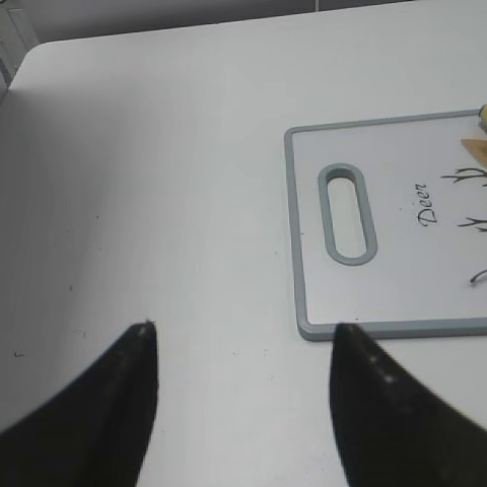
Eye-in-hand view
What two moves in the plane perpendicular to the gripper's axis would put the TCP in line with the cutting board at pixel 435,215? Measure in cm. right by 16.0, then down by 6.4
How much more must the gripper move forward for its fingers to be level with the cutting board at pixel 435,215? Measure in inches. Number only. 11.0
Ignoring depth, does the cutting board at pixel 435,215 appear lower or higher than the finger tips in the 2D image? higher
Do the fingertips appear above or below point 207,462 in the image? above
